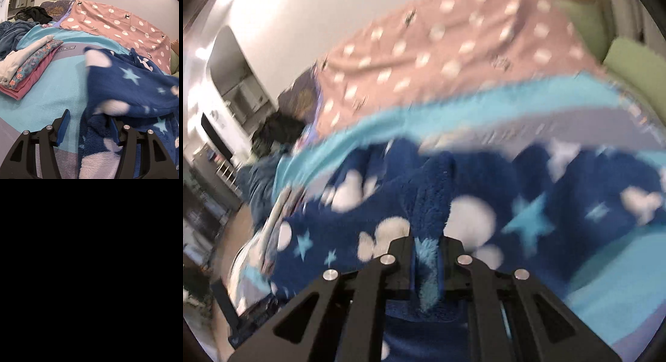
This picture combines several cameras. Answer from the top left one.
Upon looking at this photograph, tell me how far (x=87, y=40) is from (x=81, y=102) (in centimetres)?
43.0

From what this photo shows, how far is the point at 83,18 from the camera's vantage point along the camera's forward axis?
0.650 m

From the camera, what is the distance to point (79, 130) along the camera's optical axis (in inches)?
4.00

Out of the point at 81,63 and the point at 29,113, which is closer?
the point at 29,113

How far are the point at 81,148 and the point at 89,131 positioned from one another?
25mm

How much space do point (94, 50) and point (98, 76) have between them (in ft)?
0.280

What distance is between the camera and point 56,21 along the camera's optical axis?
621 millimetres

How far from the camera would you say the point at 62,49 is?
31.5 cm

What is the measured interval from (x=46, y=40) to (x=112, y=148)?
0.369 metres

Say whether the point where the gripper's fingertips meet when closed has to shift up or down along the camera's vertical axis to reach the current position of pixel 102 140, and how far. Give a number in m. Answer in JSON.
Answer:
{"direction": "down", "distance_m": 0.021}

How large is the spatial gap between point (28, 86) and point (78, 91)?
0.490 feet

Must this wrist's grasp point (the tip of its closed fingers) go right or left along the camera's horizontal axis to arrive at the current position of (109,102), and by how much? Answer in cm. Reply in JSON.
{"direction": "right", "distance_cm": 2.5}

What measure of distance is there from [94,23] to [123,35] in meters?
0.296

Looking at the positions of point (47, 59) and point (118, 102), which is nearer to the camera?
point (118, 102)

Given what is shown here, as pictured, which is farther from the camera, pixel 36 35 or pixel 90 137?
pixel 36 35

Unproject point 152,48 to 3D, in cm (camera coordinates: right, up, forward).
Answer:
(71.9, 46.8, 67.6)

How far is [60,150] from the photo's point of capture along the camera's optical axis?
0.267 ft

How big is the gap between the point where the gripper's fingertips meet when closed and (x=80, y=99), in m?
0.024

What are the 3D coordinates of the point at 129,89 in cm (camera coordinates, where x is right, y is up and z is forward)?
(6.2, 0.1, 12.1)

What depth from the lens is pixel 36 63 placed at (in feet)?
0.676

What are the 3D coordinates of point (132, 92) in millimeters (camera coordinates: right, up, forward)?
(64, -5, 116)

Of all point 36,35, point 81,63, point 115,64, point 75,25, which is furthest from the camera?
point 75,25

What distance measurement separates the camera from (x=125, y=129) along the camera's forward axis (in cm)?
7.0

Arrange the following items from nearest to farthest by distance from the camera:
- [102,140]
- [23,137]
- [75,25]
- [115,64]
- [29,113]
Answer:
1. [23,137]
2. [102,140]
3. [29,113]
4. [115,64]
5. [75,25]

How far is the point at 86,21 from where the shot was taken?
642mm

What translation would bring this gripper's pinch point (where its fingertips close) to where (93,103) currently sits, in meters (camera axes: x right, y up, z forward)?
(0.008, 0.018, -0.028)

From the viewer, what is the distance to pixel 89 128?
94 mm
